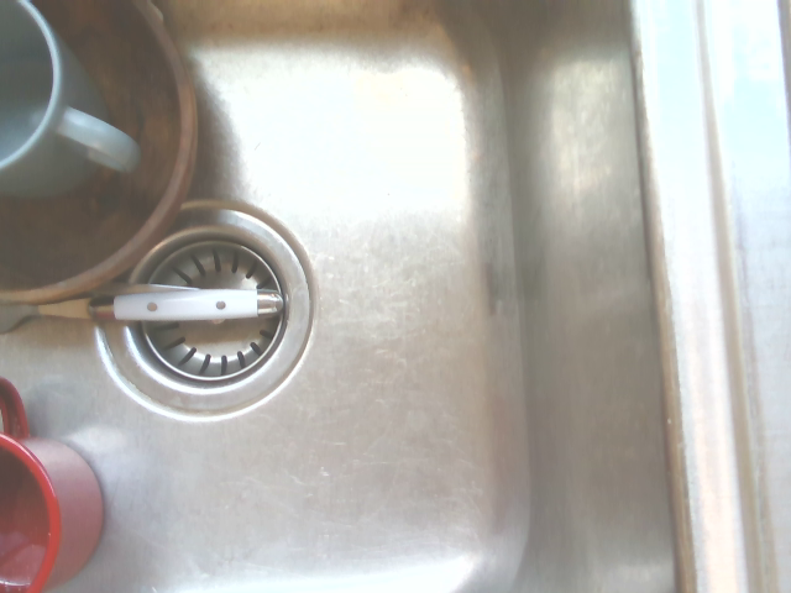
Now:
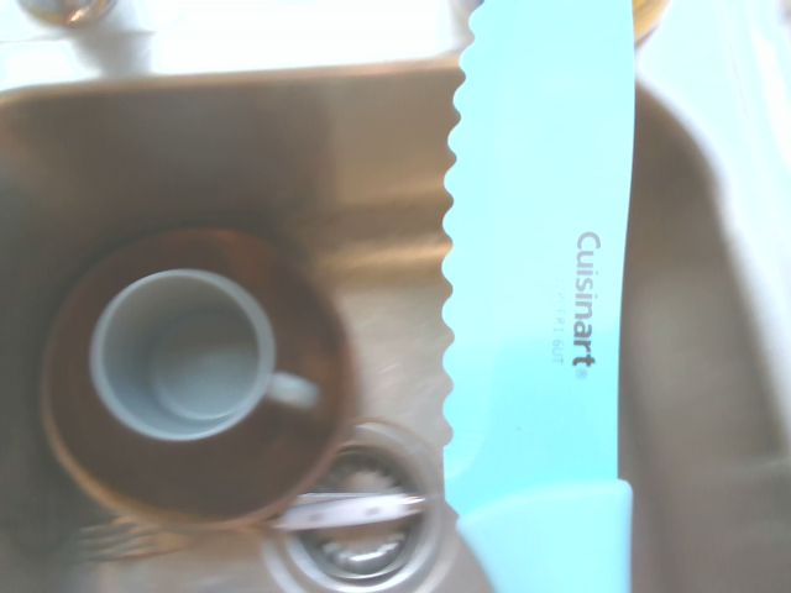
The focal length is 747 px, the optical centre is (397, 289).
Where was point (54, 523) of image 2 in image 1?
out of view
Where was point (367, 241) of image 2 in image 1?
out of view
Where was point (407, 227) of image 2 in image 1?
out of view
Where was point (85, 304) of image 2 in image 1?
out of view
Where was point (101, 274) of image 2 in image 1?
out of view
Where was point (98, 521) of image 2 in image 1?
out of view
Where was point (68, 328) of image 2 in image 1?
out of view
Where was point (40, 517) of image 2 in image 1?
out of view
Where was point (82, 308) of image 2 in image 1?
out of view
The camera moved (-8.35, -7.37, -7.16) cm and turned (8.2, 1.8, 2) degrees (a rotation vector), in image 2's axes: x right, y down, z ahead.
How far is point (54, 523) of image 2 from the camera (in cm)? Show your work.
In image 1: out of view, so can't triangulate
Depth by eye ≈ 43.8 cm
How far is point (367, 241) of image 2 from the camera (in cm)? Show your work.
In image 1: out of view, so can't triangulate
Depth by eye ≈ 49.1 cm
